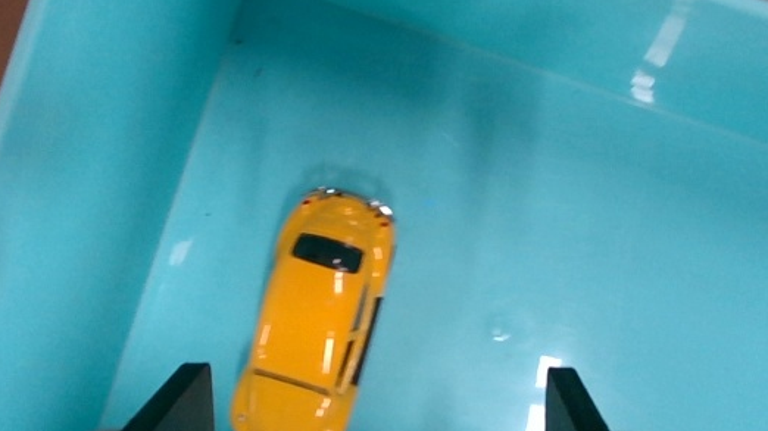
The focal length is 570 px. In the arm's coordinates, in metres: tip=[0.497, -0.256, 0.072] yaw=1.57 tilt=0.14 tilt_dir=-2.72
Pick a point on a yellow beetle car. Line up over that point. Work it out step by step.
Yellow beetle car: at (297, 384)
Where the gripper would land: (405, 314)
Gap right in the picture ~ -0.038 m
Gap up in the picture ~ -0.019 m
Picture right, in the arm's axes = (cos(yaw), sin(yaw)) = (cos(1.57), sin(1.57)) = (0.001, 1.000)
Picture up, in the arm's axes = (-sin(yaw), cos(yaw)) = (-1.000, 0.001)
Move = gap right * picture right + gap up * picture up = -0.038 * (0.001, 1.000) + (-0.019) * (-1.000, 0.001) = (0.019, -0.038) m
Goal = tip + move = (0.497, -0.256) + (0.019, -0.038) = (0.516, -0.294) m
Length of the move = sqrt(0.019**2 + (-0.038)**2) = 0.042 m
Lined up to begin with (within 0.02 m)? 0.042 >= 0.02, so no
